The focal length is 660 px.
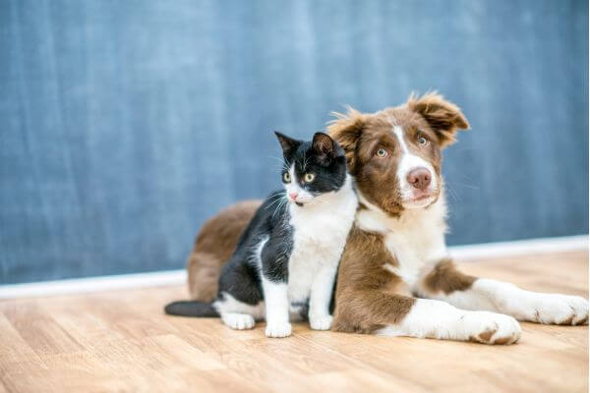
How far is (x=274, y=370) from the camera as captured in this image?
163 centimetres

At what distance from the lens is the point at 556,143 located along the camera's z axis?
3.93 meters

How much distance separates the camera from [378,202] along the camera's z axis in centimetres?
212

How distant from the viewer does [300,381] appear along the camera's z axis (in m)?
1.54

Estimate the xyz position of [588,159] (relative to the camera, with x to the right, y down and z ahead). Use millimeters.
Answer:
(1791, -225, 4027)

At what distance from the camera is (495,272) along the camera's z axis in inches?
121

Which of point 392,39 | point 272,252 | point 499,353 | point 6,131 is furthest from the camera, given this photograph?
point 392,39

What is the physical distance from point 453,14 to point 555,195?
123 centimetres

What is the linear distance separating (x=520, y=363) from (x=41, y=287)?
2.29 meters

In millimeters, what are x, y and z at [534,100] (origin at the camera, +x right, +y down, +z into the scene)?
(1408, -564, 3881)

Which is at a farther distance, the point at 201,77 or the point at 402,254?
the point at 201,77

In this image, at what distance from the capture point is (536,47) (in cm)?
388

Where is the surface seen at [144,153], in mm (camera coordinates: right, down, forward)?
(-738, -209, 3227)

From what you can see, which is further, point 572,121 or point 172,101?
point 572,121

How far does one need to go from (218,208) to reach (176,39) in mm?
868

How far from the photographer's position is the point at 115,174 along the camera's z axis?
10.4ft

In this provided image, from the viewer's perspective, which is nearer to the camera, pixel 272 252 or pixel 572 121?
pixel 272 252

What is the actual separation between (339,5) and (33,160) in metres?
1.75

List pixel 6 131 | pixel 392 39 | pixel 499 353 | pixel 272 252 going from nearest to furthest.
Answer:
pixel 499 353 → pixel 272 252 → pixel 6 131 → pixel 392 39

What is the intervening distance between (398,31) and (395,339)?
2.21 m

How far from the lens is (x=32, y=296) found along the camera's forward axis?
3.06 m

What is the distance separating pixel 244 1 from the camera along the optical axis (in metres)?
3.36

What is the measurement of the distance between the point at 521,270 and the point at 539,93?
1.32 m
